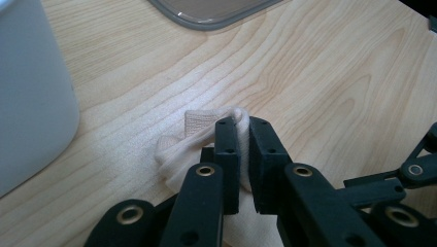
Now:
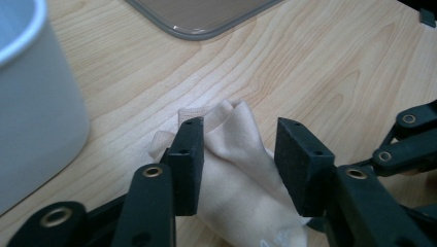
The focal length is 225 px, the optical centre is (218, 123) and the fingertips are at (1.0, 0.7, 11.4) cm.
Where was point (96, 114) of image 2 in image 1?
[88, 105]
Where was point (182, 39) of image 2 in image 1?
[188, 28]
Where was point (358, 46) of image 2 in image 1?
[369, 49]
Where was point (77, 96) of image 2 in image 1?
[67, 83]
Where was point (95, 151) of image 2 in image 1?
[85, 147]
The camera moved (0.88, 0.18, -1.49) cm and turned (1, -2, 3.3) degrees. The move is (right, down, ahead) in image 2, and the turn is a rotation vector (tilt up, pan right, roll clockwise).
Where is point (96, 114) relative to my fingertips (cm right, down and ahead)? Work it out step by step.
Match in image 1: (88, 105)
Lens distortion: small
With the camera's turn undone = (88, 105) rotated by (-1, 2, -3.3) degrees = (98, 116)
Disparity in x = 98 - 96 = 2 px, too small to triangulate
Estimated depth ≈ 14.4 cm
Right of the camera = (x - centre x) · depth / focal length = (96 - 218) · 14.4 / 225 = -7.8 cm
Down from the camera = (y - centre y) · depth / focal length = (114 - 123) · 14.4 / 225 = -0.6 cm
From the fingertips = (right, down, depth) - fingertips = (-7.8, -0.6, 14.4) - (1.0, 0.7, 11.4) = (-8.8, -1.3, 3.0) cm
Between the fingers? no
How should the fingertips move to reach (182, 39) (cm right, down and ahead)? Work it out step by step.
Match in image 1: (188, 28)
Lens distortion: small
With the camera's turn undone = (188, 28) rotated by (-1, 2, -3.3) degrees = (191, 35)
Disparity in x = 191 - 182 = 9 px, too small to triangulate
Estimated depth ≈ 20.0 cm
Right of the camera = (x - centre x) · depth / focal length = (182 - 218) · 20.0 / 225 = -3.2 cm
Down from the camera = (y - centre y) · depth / focal length = (39 - 123) · 20.0 / 225 = -7.5 cm
From the fingertips = (right, down, depth) - fingertips = (-3.2, -7.5, 20.0) - (1.0, 0.7, 11.4) = (-4.2, -8.2, 8.6) cm
Between the fingers? no
